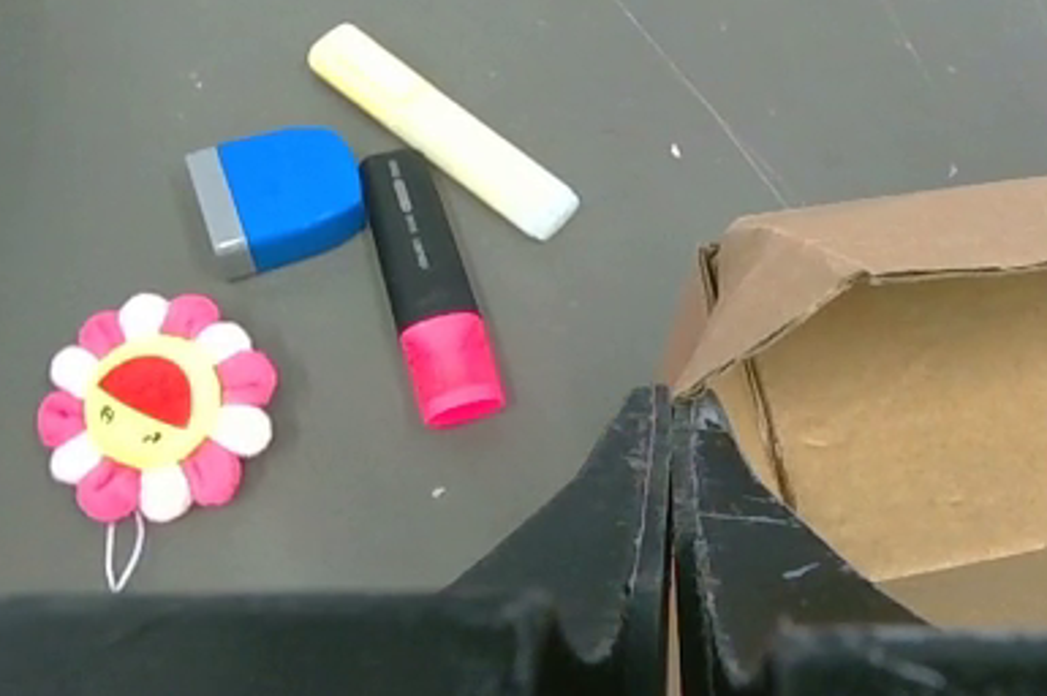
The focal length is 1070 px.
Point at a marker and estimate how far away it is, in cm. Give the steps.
Position in the image: (444, 338)
Edge pixels: (386, 298), (465, 276)
Apparent size = sqrt((465 - 386)**2 + (298 - 276)**2) = 82 px
True size ~ 2.7 cm
Depth = focal length * true size / apparent size = 1070 * 2.7 / 82 = 35.2 cm
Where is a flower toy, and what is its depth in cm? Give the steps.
Position in the image: (153, 411)
Edge pixels: (68, 483), (245, 338)
Apparent size = sqrt((245 - 68)**2 + (483 - 338)**2) = 229 px
True size ~ 6.4 cm
Depth = focal length * true size / apparent size = 1070 * 6.4 / 229 = 29.9 cm
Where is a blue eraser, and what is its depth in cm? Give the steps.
Position in the image: (281, 194)
Edge pixels: (205, 218), (356, 174)
Apparent size = sqrt((356 - 205)**2 + (218 - 174)**2) = 157 px
True size ~ 5.1 cm
Depth = focal length * true size / apparent size = 1070 * 5.1 / 157 = 34.8 cm
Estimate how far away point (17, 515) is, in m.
0.312
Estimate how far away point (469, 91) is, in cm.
41.3
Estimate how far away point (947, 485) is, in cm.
16.6
